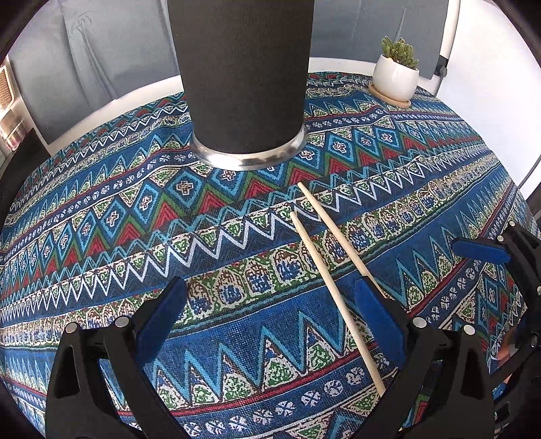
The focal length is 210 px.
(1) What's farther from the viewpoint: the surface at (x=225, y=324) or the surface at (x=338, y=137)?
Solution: surface at (x=338, y=137)
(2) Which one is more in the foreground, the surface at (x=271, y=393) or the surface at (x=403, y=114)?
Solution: surface at (x=271, y=393)
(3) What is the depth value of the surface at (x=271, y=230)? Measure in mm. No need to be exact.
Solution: 139
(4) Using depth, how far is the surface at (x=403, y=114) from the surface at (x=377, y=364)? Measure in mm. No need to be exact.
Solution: 333
